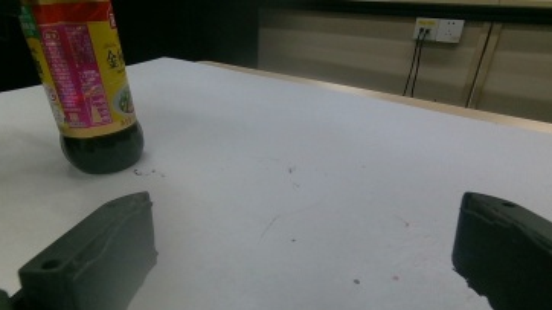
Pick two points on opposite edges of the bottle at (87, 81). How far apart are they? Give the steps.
Physical size ≈ 5.9 cm
Edge pixels: (46, 91), (126, 72)
Apparent size = √((126 − 46)² + (91 − 72)²) = 82 px
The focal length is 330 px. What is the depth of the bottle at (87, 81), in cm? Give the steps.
Depth = focal length × physical size ÷ apparent size = 330 × 5.9 ÷ 82 = 23.7 cm
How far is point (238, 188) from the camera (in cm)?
26.1
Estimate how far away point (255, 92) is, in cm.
47.3
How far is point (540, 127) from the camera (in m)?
0.374
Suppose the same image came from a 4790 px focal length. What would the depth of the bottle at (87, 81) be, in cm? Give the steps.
Depth = focal length × physical size ÷ apparent size = 4790 × 5.9 ÷ 82 = 344.6 cm
